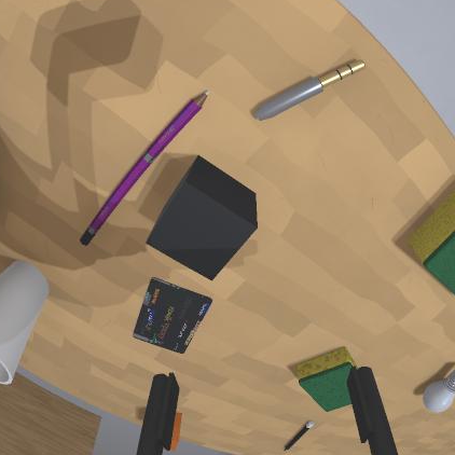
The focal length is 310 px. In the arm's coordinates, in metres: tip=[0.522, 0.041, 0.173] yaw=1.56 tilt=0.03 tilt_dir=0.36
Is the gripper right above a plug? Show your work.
Plug: pixel (305, 91)
Going straight down, the gripper lands at: (255, 235)
Error right in the image ~ 0.031 m
Error up in the image ~ 0.100 m
Image right, in the arm's axes = (cos(yaw), sin(yaw)) = (cos(1.56), sin(1.56)) = (0.011, 1.000)
Image up, in the arm's axes = (-sin(yaw), cos(yaw)) = (-1.000, 0.011)
Move = error right * image right + error up * image up = 0.031 * (0.011, 1.000) + 0.100 * (-1.000, 0.011) = (-0.100, 0.032) m
Goal = tip + move = (0.522, 0.041) + (-0.100, 0.032) = (0.422, 0.073) m
Length of the move = sqrt((-0.100)**2 + 0.032**2) = 0.105 m
Lined up (within 0.02 m)? 0.105 >= 0.02, so no
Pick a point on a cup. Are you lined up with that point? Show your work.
Cup: pixel (0, 321)
Going straight down, the gripper lands at: (255, 235)
Error right in the image ~ -0.194 m
Error up in the image ~ -0.023 m
Image right, in the arm's axes = (cos(yaw), sin(yaw)) = (cos(1.56), sin(1.56)) = (0.011, 1.000)
Image up, in the arm's axes = (-sin(yaw), cos(yaw)) = (-1.000, 0.011)
Move = error right * image right + error up * image up = -0.194 * (0.011, 1.000) + (-0.023) * (-1.000, 0.011) = (0.021, -0.194) m
Goal = tip + move = (0.522, 0.041) + (0.021, -0.194) = (0.543, -0.153) m
Length of the move = sqrt(0.021**2 + (-0.194)**2) = 0.195 m
Lined up (within 0.02 m)? 0.195 >= 0.02, so no
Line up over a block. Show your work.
Block: pixel (205, 219)
Going straight down, the gripper lands at: (255, 235)
Error right in the image ~ -0.026 m
Error up in the image ~ 0.039 m
Image right, in the arm's axes = (cos(yaw), sin(yaw)) = (cos(1.56), sin(1.56)) = (0.011, 1.000)
Image up, in the arm's axes = (-sin(yaw), cos(yaw)) = (-1.000, 0.011)
Move = error right * image right + error up * image up = -0.026 * (0.011, 1.000) + 0.039 * (-1.000, 0.011) = (-0.039, -0.026) m
Goal = tip + move = (0.522, 0.041) + (-0.039, -0.026) = (0.483, 0.015) m
Length of the move = sqrt((-0.039)**2 + (-0.026)**2) = 0.047 m
Lined up before moving (within 0.02 m)? 0.047 >= 0.02, so no
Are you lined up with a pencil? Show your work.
Pencil: pixel (143, 165)
Going straight down, the gripper lands at: (255, 235)
Error right in the image ~ -0.069 m
Error up in the image ~ 0.059 m
Image right, in the arm's axes = (cos(yaw), sin(yaw)) = (cos(1.56), sin(1.56)) = (0.011, 1.000)
Image up, in the arm's axes = (-sin(yaw), cos(yaw)) = (-1.000, 0.011)
Move = error right * image right + error up * image up = -0.069 * (0.011, 1.000) + 0.059 * (-1.000, 0.011) = (-0.060, -0.068) m
Goal = tip + move = (0.522, 0.041) + (-0.060, -0.068) = (0.462, -0.027) m
Length of the move = sqrt((-0.060)**2 + (-0.068)**2) = 0.091 m
Lined up (within 0.02 m)? 0.091 >= 0.02, so no
